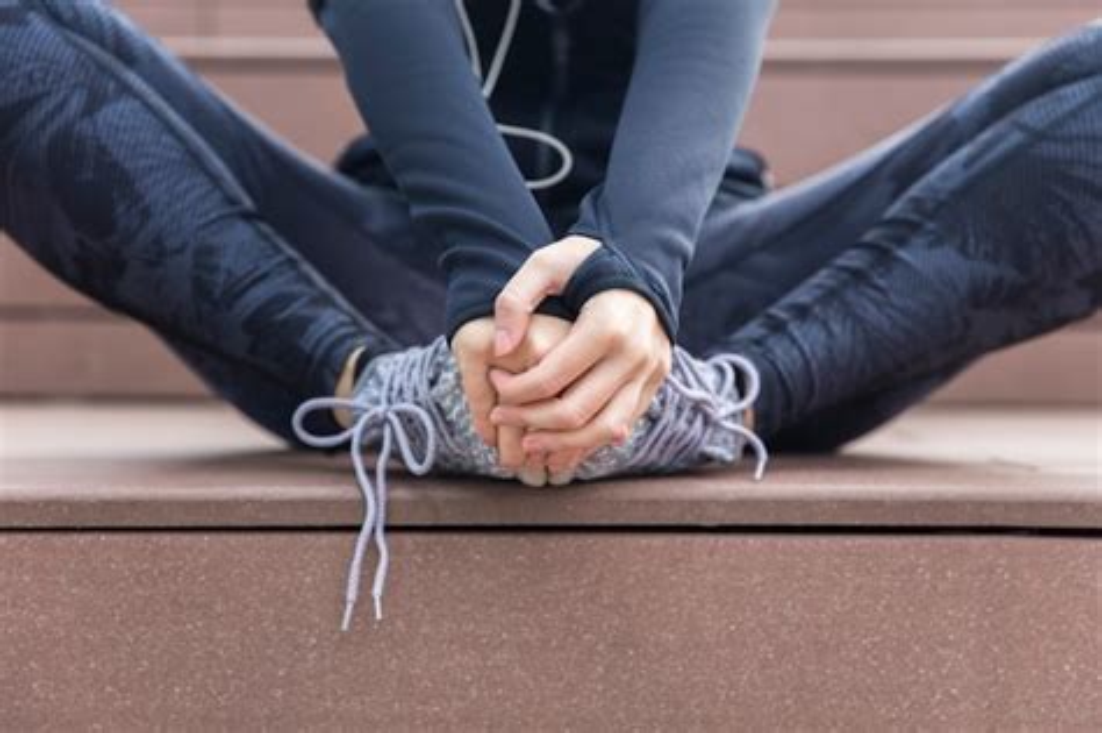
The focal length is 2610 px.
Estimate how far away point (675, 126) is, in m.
2.068
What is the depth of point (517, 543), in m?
1.997
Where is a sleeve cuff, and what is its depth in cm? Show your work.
Location: (617, 278)
Edges: (577, 268), (675, 310)
Size in pixels = √((675 − 577)² + (310 − 268)²) = 107 px
True size ≈ 7.8 cm
Distance from the camera = focal length × true size ÷ size in pixels = 2610 × 7.8 ÷ 107 = 190.3 cm
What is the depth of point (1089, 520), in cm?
201.5
